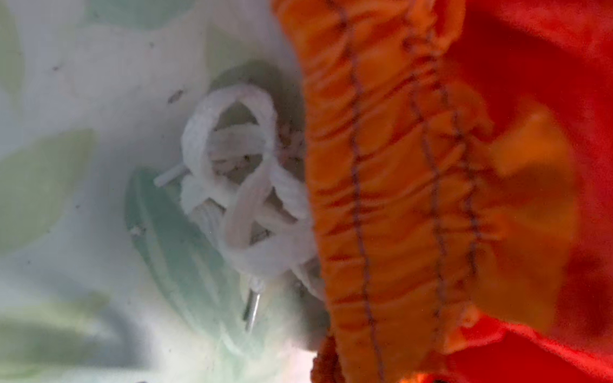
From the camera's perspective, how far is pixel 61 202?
0.263 ft

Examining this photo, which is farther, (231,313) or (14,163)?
(231,313)

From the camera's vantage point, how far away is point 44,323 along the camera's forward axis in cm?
8.9

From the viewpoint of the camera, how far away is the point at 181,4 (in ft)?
0.239

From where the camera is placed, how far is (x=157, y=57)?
0.246ft

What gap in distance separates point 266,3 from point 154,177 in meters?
0.045

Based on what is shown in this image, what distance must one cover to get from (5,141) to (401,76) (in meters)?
0.082

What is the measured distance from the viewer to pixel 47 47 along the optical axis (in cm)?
6.9

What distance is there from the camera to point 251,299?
4.08 inches

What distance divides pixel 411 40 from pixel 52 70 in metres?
0.071

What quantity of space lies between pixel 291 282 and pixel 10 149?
7.4 cm

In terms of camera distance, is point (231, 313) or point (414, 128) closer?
point (414, 128)

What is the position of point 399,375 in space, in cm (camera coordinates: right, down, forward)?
(2.1, 3.9, 8.4)

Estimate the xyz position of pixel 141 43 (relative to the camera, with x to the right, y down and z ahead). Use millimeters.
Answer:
(-35, -29, 73)

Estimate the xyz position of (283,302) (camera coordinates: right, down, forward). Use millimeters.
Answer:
(-7, 30, 107)

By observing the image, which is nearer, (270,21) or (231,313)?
(270,21)

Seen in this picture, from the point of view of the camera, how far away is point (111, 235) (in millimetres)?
86

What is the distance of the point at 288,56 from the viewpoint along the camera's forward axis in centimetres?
8.2

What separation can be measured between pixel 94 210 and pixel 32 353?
42 mm

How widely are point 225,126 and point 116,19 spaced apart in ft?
0.098

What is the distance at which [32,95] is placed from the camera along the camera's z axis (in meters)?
0.071
